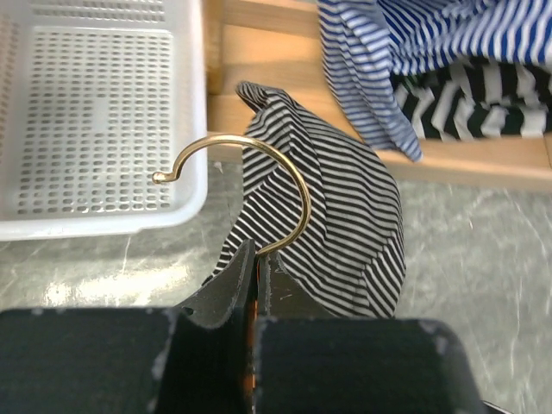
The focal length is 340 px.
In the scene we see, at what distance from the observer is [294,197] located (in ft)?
1.277

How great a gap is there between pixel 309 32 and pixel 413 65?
21.9 cm

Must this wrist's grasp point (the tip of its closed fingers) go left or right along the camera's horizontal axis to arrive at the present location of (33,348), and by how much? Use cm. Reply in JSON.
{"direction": "left", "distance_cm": 1.7}

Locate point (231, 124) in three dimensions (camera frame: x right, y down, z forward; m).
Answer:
(-0.058, -0.114, 0.457)

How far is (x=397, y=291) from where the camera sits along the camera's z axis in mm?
376

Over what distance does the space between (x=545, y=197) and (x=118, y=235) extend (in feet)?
2.024

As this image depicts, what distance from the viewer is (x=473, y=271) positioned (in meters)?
0.462

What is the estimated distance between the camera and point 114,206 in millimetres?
401

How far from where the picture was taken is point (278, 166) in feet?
1.237

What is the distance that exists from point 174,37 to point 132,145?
0.554 ft

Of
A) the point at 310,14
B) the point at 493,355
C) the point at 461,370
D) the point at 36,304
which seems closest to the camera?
the point at 461,370

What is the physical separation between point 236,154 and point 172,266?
0.156 m

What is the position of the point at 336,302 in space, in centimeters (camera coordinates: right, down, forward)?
(6.9, 10.3, 37.4)

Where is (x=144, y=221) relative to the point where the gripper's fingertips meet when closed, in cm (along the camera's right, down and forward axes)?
(-11.2, -0.7, 15.5)

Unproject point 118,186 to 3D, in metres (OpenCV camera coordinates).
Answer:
(-0.189, -0.027, 0.407)

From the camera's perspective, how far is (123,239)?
0.398m

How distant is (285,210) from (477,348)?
1.017 ft

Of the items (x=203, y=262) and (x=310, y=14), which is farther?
(x=310, y=14)

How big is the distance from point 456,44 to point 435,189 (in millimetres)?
235

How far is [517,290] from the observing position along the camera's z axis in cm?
46.5

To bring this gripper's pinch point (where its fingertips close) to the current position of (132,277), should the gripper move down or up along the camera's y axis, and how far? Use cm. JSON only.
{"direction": "down", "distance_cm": 6.1}

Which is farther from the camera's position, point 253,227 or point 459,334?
point 459,334

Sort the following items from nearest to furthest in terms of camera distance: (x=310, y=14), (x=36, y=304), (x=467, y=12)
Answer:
(x=467, y=12), (x=36, y=304), (x=310, y=14)

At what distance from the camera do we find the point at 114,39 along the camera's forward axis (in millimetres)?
460

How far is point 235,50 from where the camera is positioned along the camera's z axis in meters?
0.489

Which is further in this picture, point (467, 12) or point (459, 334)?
point (459, 334)

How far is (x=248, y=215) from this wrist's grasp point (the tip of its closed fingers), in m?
0.244
